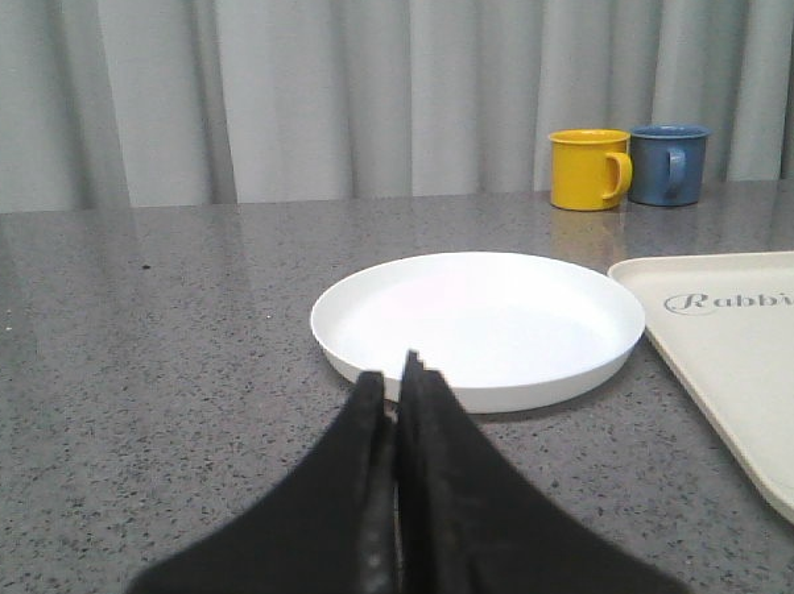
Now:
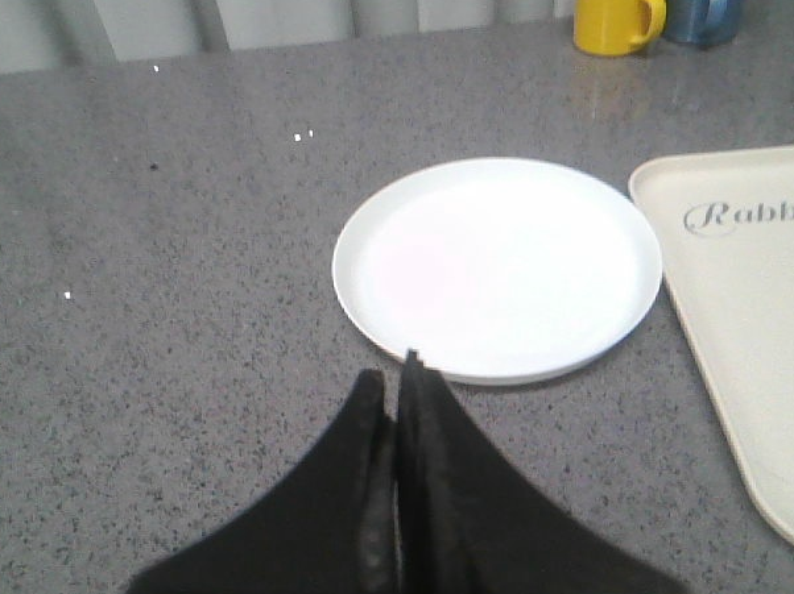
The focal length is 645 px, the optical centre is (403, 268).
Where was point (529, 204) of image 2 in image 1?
[512, 292]
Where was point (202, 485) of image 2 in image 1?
[132, 494]
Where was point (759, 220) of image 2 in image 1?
[738, 305]
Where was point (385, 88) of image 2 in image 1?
[377, 225]
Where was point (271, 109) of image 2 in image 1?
[267, 235]
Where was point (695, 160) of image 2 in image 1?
[670, 262]
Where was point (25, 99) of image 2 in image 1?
[34, 226]
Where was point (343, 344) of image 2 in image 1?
[313, 385]
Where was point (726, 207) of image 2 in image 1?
[705, 297]
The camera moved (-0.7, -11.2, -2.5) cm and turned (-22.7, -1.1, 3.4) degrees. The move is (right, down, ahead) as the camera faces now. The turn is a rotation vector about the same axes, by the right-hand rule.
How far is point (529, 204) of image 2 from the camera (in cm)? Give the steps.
Match in image 1: (512, 292)
Lens distortion: small
Without the rotation = (512, 292) rotated by (22.7, 1.1, -3.4) degrees = (526, 18)
Shift in y = 18 − 204 = -186 px
Pixels from centre = 18 − 268 = -250 px
Depth = (focal length × move down − pixels from centre × move ahead) ÷ shift = (645 × (-11.2) − (-250) × (-2.5)) ÷ (-186) = (-7224 − 625) ÷ (-186) = -7849 ÷ (-186) = 42.2 cm
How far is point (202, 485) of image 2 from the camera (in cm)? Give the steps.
Match in image 1: (132, 494)
Lens distortion: small
Without the rotation = (132, 494) rotated by (22.7, 1.1, -3.4) degrees = (167, 243)
Shift in y = 243 − 485 = -242 px
Pixels from centre = 243 − 268 = -25 px
Depth = (focal length × move down − pixels from centre × move ahead) ÷ shift = (645 × (-11.2) − (-25) × (-2.5)) ÷ (-242) = (-7224 − 62.5) ÷ (-242) = -7286.5 ÷ (-242) = 30.1 cm
